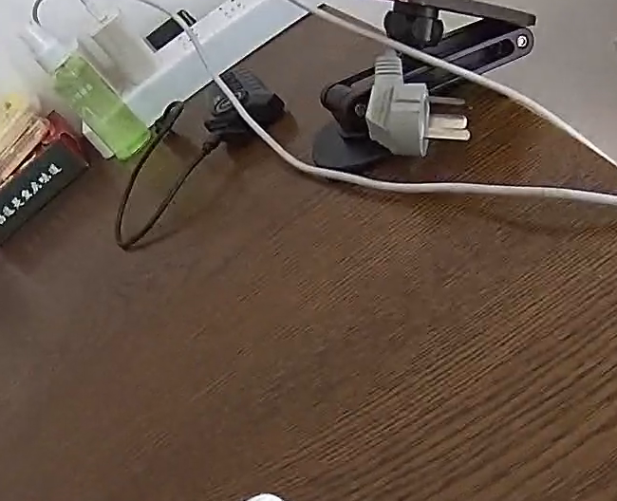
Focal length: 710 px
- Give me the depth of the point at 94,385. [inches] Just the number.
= 12.9
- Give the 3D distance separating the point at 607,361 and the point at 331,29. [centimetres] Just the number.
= 34.7
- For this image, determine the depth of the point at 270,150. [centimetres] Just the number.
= 40.1
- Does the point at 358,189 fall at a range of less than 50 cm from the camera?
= Yes
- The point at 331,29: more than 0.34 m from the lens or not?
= Yes
